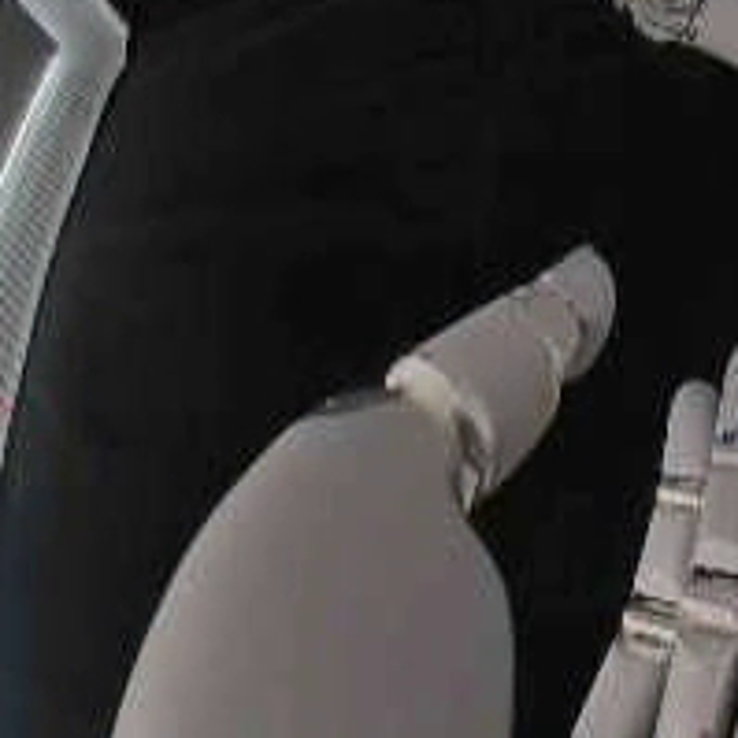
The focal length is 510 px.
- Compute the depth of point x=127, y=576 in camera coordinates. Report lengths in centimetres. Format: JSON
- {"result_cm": 97.7}
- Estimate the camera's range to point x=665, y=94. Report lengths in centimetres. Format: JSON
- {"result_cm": 65.3}
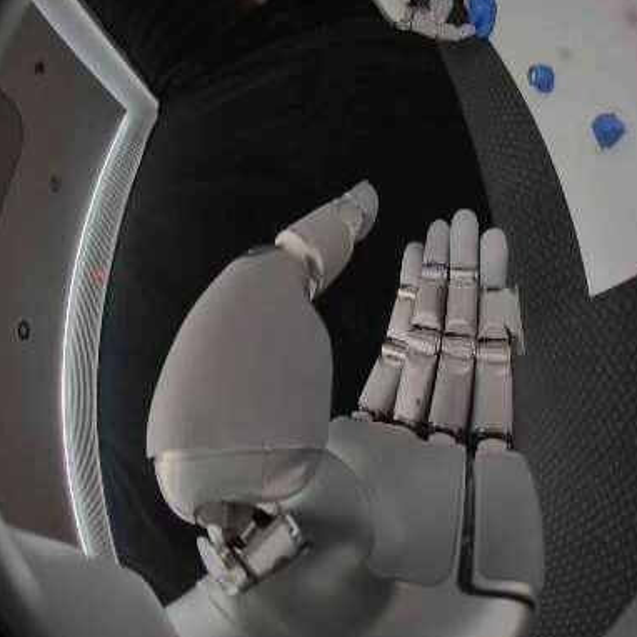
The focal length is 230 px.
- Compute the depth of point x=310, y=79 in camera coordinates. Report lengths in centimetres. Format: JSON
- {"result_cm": 77.5}
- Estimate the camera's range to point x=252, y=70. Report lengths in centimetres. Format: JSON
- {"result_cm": 97.8}
